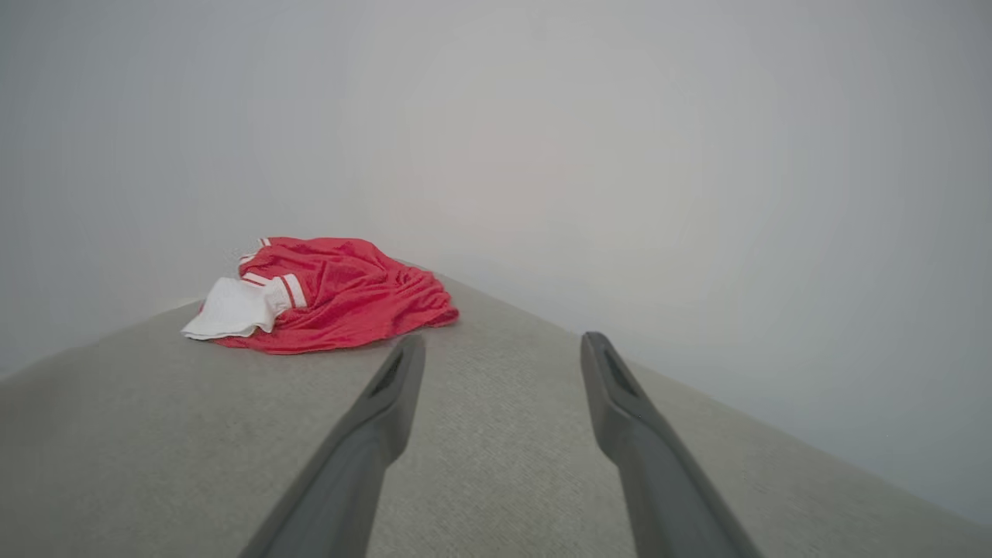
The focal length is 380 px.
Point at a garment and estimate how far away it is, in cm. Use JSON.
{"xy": [346, 299], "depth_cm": 39.4}
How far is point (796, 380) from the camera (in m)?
0.436
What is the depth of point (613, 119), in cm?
46.4
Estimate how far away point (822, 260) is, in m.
0.385
